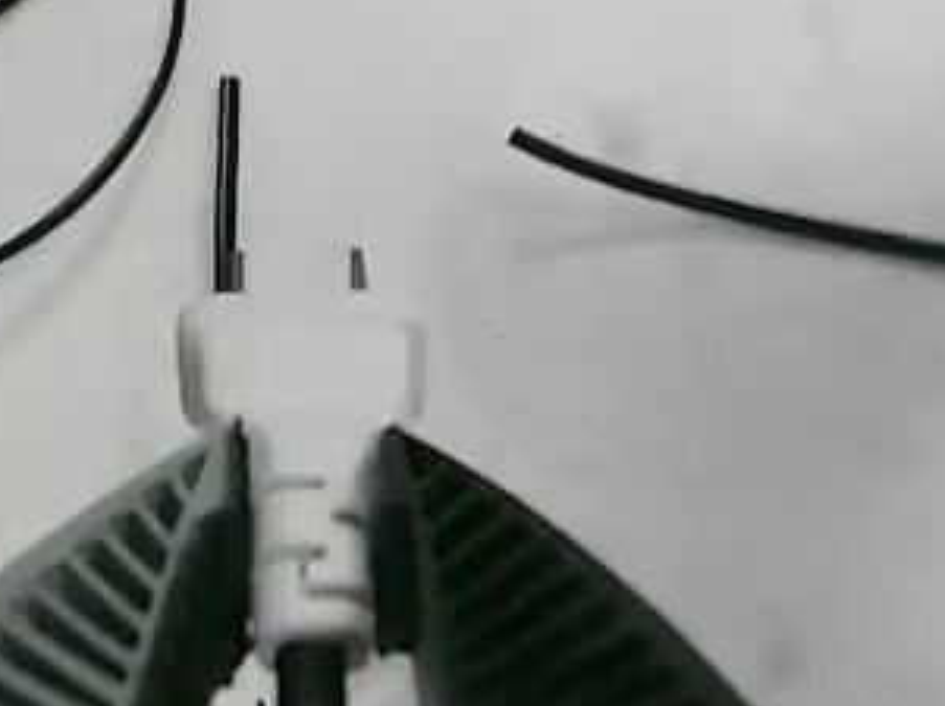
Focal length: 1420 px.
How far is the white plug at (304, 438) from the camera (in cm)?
13.0
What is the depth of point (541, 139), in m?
0.32
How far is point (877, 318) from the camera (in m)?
0.30
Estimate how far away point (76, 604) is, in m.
0.10
